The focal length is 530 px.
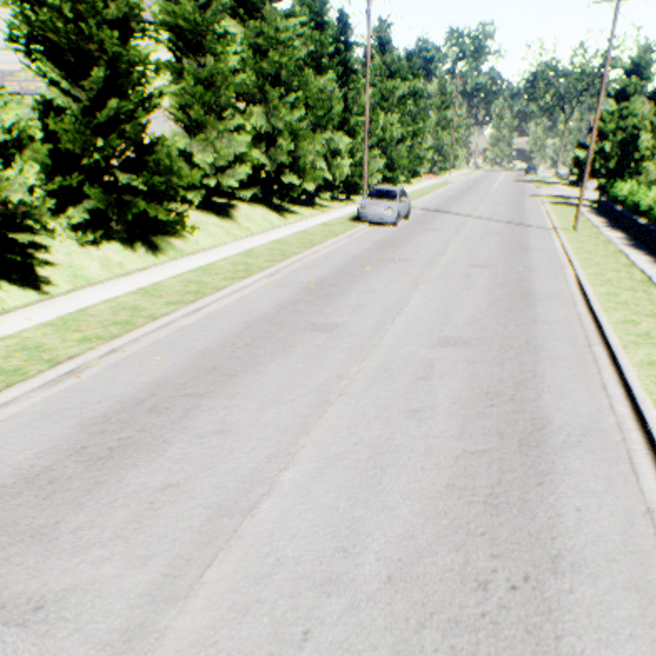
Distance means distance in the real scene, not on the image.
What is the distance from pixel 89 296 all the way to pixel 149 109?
5.92m

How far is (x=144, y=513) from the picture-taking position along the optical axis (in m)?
5.35

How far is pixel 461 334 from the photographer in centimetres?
1089

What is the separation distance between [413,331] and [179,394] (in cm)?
506

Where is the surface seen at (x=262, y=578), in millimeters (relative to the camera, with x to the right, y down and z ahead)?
(-559, 2185, 4434)

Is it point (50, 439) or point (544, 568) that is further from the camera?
point (50, 439)

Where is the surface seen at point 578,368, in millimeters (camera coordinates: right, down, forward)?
(4483, 733, 9178)

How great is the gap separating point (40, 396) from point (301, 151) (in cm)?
2204

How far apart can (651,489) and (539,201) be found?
41.6 m

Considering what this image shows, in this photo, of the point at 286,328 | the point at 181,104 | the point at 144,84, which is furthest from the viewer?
the point at 181,104

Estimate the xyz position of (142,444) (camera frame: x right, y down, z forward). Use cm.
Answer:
(-227, 148, 669)

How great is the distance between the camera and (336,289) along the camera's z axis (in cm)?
1443

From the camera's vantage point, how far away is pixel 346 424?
23.5 ft

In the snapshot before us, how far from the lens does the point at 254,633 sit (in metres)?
3.88

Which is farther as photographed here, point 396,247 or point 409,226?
point 409,226

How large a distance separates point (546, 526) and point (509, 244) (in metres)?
18.7

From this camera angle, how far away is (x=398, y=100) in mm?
49538

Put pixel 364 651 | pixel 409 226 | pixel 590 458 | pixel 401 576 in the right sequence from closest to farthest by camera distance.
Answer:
pixel 364 651 → pixel 401 576 → pixel 590 458 → pixel 409 226

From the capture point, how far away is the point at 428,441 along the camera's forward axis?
21.9 feet

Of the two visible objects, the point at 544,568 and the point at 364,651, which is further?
the point at 544,568

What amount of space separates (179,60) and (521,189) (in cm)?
4342

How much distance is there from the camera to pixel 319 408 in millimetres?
7646

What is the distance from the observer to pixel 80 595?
431 centimetres
